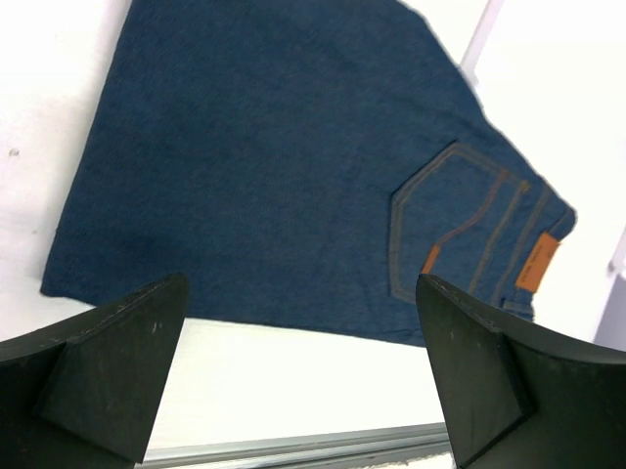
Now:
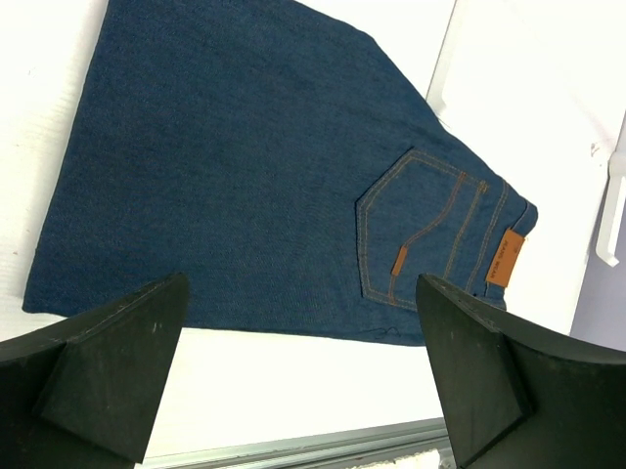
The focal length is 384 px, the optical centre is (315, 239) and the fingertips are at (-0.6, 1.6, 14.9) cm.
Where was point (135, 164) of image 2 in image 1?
[164, 144]
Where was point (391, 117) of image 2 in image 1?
[437, 107]
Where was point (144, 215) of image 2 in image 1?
[171, 199]
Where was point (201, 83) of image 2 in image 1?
[240, 58]
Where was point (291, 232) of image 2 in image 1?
[322, 224]
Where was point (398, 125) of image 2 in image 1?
[443, 116]
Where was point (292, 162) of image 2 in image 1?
[329, 150]
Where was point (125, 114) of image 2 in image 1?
[157, 89]
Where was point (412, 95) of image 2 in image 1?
[460, 84]
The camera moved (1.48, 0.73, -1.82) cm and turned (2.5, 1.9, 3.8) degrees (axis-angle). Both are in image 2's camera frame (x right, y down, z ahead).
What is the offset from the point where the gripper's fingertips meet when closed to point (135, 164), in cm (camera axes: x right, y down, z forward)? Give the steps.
Match in image 1: (164, 144)
Lens distortion: small, but the parallax is too slight for a reliable depth
Depth by eye ≈ 22.9 cm
Right of the camera ≈ -10.9 cm
Down from the camera ≈ -4.5 cm
Offset = (right, down, depth) - fingertips = (-10.9, -4.5, 22.9) - (-0.6, 1.6, 14.9) = (-10.3, -6.1, 8.0) cm
Between the fingers? no
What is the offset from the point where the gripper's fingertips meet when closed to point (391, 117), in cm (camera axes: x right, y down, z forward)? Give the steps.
Match in image 1: (437, 107)
Lens distortion: small
Without the rotation = (437, 107) rotated by (-2.5, -1.9, -3.8) degrees = (413, 119)
Parallax in x = 413 - 391 = 22 px
Pixels from centre = 413 - 315 = 98 px
Depth = (focal length · move right - pixels from centre · move ahead) / parallax = (384 · 1.48 - 98 · (-1.82)) / 22 = (568.32 - (-178.36)) / 22 = 746.68 / 22 = 33.9 cm
Right of the camera ≈ 6.8 cm
Down from the camera ≈ -10.9 cm
Offset = (right, down, depth) - fingertips = (6.8, -10.9, 33.9) - (-0.6, 1.6, 14.9) = (7.4, -12.5, 19.0) cm
Between the fingers? no
